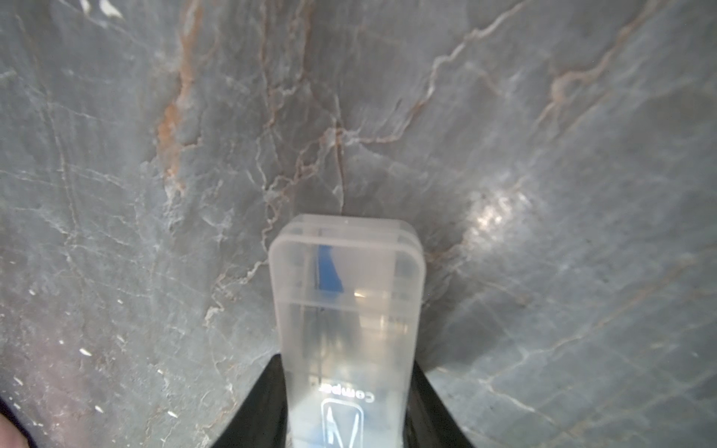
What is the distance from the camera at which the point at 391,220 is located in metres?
0.076

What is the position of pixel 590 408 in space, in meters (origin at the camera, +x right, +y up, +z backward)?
(0.086, -0.060, -0.087)

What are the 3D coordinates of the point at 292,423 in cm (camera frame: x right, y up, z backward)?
(-1.8, -6.6, -8.9)

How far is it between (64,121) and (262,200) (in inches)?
2.89

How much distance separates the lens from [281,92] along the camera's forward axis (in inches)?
2.70

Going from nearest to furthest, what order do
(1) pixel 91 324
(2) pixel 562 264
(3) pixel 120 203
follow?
(2) pixel 562 264 < (3) pixel 120 203 < (1) pixel 91 324

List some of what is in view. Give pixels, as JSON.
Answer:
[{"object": "small clear plastic case", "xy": [345, 290]}]

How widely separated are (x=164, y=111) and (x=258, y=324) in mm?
78

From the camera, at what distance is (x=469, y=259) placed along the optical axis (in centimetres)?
7.6

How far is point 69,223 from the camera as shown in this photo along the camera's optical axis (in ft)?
0.337

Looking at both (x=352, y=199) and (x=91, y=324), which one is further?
(x=91, y=324)

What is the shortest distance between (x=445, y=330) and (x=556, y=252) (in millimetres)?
40

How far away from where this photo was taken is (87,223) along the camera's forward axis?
10.1cm

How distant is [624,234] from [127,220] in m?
0.159

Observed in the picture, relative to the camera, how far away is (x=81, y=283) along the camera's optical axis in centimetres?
11.5

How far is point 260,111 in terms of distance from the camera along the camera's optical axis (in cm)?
7.2

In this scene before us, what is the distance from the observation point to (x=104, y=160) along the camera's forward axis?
8.8 centimetres

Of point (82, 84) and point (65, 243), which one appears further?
point (65, 243)
